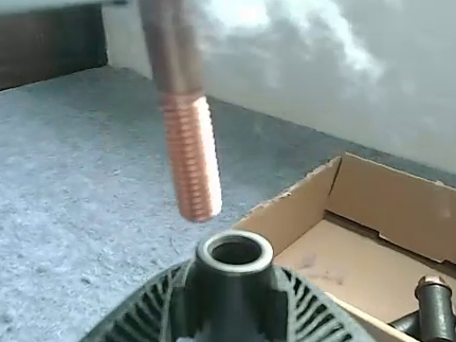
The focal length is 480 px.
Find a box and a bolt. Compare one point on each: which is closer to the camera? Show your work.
Box: at (362, 227), depth ≈ 37.7 cm
Bolt: at (433, 292), depth ≈ 26.7 cm
Depths: 26.7 < 37.7
Closer to the camera: bolt
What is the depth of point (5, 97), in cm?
62.5
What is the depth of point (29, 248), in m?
0.348
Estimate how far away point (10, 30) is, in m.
0.647
